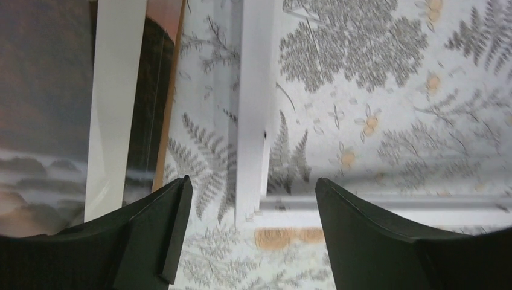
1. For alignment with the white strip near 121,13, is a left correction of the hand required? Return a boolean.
true
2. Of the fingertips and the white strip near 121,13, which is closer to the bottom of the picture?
the fingertips
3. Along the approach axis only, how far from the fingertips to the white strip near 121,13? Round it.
8 cm
